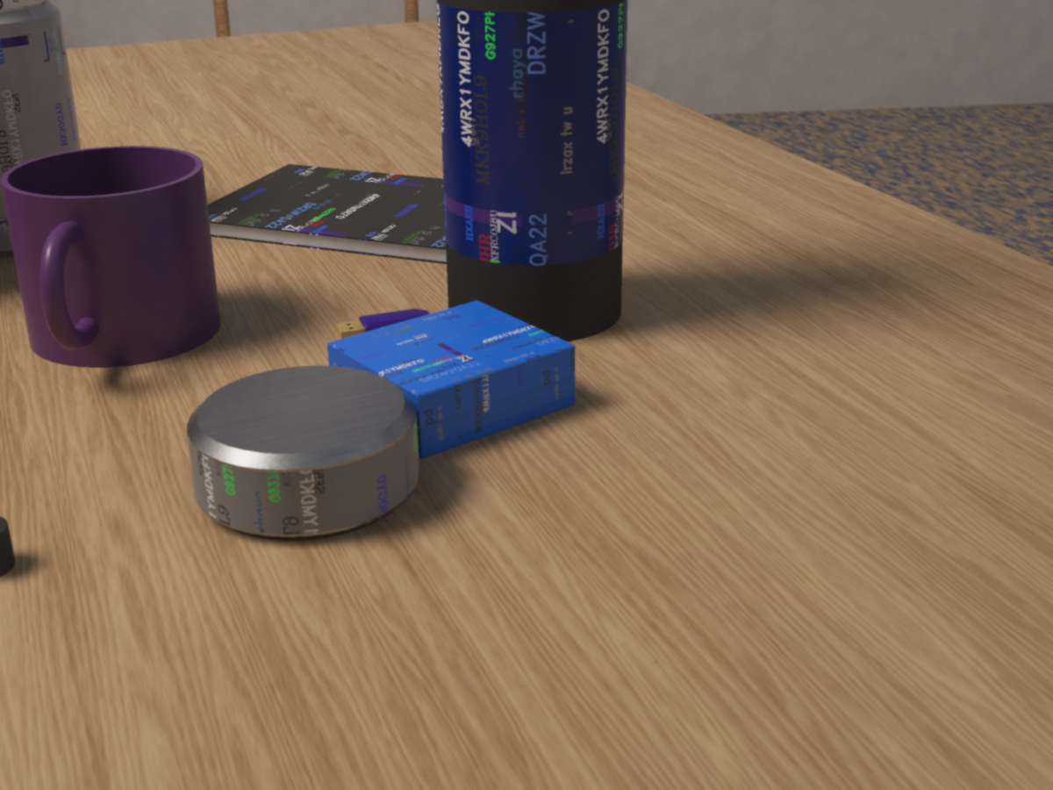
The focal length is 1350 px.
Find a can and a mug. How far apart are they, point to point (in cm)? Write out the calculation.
Can: pixel (304, 452), depth ≈ 47.1 cm
Mug: pixel (113, 254), depth ≈ 60.7 cm
Gap in the image plane ≈ 13.6 cm
Depth gap = 60.7 - 47.1 = 13.6 cm
Total distance = √(gap in the image plane² + depth gap²) = √(13.6² + 13.6²) = 19.2 cm
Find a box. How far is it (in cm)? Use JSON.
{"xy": [466, 371], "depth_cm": 54.9}
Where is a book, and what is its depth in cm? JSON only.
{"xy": [338, 212], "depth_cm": 81.3}
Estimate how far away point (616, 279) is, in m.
0.662
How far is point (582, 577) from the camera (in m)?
0.461
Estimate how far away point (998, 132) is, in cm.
390.2
